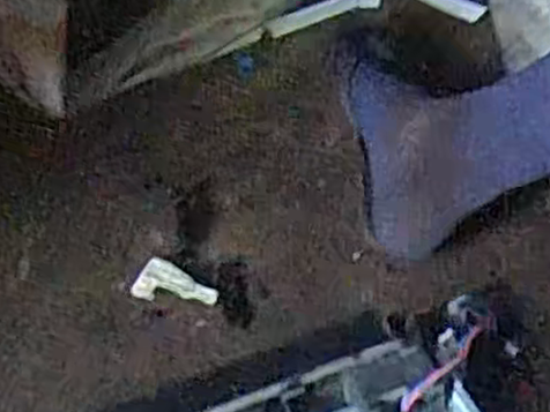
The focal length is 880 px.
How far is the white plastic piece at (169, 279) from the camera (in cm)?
76.5
